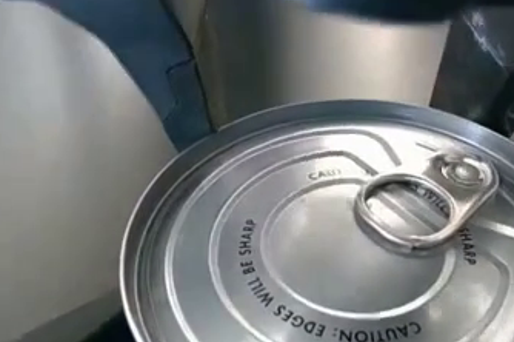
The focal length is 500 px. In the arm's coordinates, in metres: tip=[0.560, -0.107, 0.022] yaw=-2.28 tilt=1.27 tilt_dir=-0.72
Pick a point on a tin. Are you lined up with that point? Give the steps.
Tin: pixel (368, 313)
Going straight down, the gripper lands at: (356, 295)
Gap right in the picture ≈ 0.000 m
Gap up in the picture ≈ -0.018 m
Picture right, in the arm's axes = (cos(yaw), sin(yaw)) = (cos(-2.28), sin(-2.28)) = (-0.651, -0.759)
Picture up, in the arm's axes = (-sin(yaw), cos(yaw)) = (0.759, -0.651)
Move = gap right × picture right + gap up × picture up = 0.000 × (-0.651, -0.759) + (-0.018) × (0.759, -0.651) = (-0.014, 0.012) m
Goal = tip + move = (0.560, -0.107) + (-0.014, 0.012) = (0.546, -0.095) m
Length of the move = √((-0.014)² + 0.012²) = 0.018 m
Lined up (within 0.02 m)? 0.018 < 0.02, so yes
